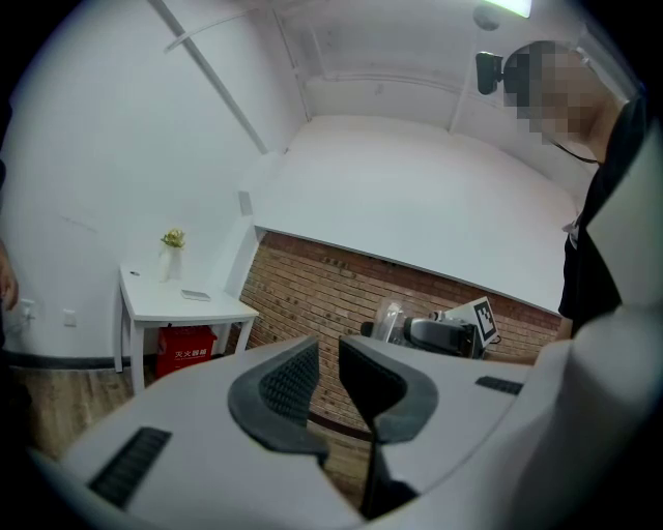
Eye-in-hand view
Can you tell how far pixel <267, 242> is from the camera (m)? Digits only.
1.4

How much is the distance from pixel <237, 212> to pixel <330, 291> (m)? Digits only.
1.1

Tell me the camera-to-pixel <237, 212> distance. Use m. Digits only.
1.3

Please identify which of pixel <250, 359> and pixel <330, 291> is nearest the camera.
pixel <250, 359>

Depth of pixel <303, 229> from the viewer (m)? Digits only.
1.2

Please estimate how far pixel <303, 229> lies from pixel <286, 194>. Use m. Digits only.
0.4

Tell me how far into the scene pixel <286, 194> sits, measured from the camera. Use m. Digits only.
1.3

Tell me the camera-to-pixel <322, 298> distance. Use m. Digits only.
1.2

